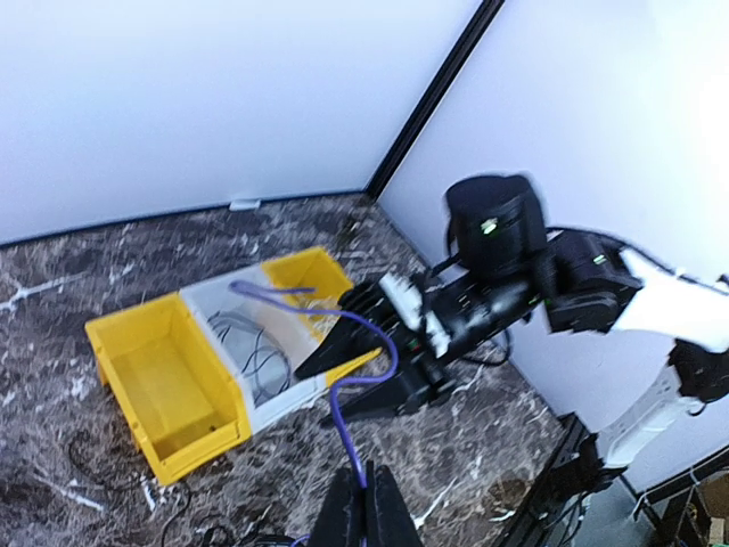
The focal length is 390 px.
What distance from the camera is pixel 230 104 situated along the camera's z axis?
549mm

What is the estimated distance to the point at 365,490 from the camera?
0.08 m

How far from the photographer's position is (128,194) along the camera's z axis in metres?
0.54

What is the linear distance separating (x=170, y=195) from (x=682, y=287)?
0.72 metres

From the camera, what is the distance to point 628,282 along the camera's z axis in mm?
255

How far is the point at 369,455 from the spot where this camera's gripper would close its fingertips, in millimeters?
431

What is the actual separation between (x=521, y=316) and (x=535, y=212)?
9.1cm

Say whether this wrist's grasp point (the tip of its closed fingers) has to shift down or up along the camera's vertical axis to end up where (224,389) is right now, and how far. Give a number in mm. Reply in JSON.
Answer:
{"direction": "down", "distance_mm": 68}

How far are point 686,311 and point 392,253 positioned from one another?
597 millimetres

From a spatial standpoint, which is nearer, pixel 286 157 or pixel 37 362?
pixel 37 362

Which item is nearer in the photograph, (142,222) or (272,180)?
(142,222)

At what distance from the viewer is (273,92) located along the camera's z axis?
1.913 ft

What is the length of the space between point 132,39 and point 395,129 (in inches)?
24.58

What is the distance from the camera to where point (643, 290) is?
0.26m

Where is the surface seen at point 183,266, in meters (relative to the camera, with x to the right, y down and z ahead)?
(-0.256, -0.013, 0.550)

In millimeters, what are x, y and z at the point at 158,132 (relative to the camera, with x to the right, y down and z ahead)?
(-289, -210, 502)

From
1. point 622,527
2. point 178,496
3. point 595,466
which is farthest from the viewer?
point 622,527

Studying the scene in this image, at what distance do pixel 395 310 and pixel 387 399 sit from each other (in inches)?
3.41

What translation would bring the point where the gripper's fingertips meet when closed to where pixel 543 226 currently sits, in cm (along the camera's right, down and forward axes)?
(13.3, -8.9, 16.5)

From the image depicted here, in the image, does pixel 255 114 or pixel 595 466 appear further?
pixel 255 114

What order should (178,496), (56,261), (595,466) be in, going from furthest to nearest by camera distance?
(595,466)
(56,261)
(178,496)

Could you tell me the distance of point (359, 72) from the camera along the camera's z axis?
65.9cm

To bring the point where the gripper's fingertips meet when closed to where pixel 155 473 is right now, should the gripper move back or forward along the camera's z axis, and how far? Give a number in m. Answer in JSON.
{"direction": "forward", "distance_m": 0.220}

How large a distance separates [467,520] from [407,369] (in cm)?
36.7

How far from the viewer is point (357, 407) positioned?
272 millimetres

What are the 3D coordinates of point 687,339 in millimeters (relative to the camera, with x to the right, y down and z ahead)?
(331, 63, 287)

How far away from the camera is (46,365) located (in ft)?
1.16
